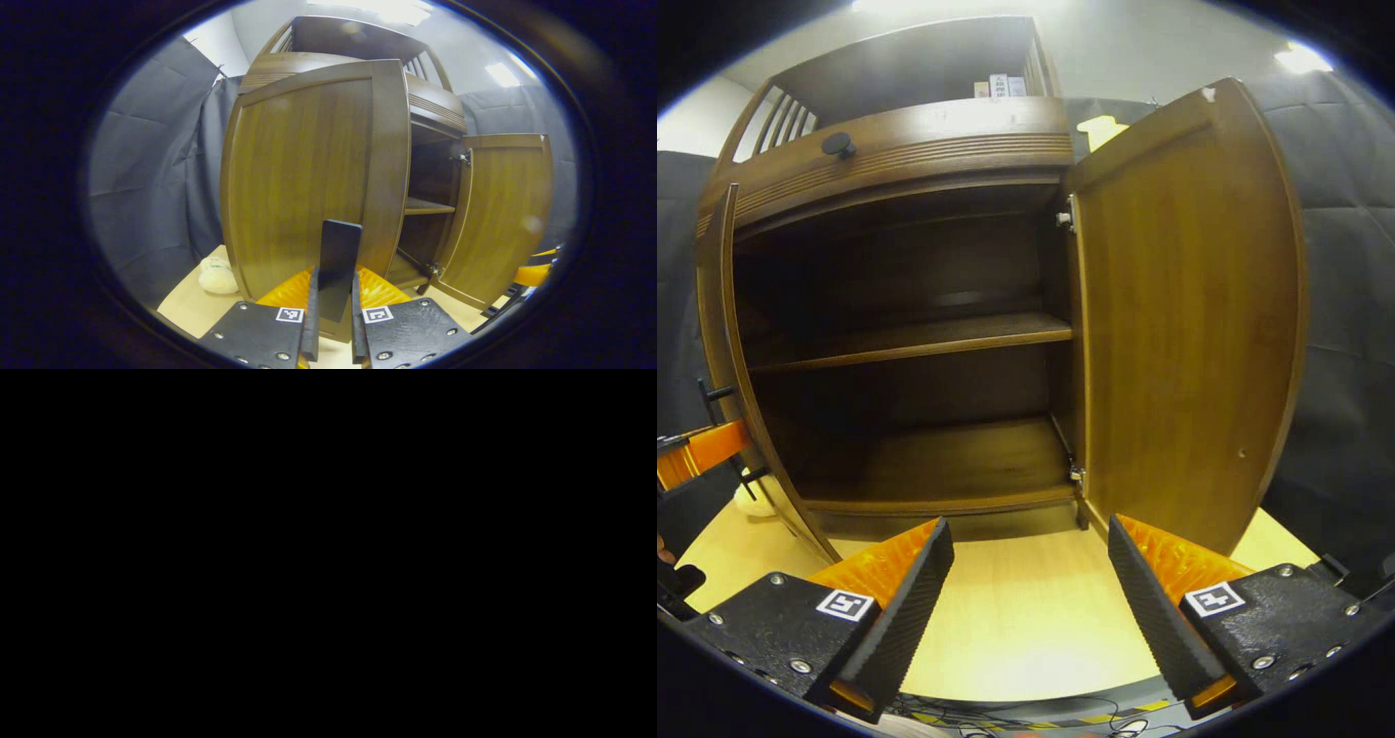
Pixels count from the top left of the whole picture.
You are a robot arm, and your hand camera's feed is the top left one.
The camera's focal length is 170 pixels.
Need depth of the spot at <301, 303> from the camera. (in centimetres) 7.8 centimetres
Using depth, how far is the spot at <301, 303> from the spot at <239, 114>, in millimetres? 231 millimetres
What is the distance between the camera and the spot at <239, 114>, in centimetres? 16.8 centimetres
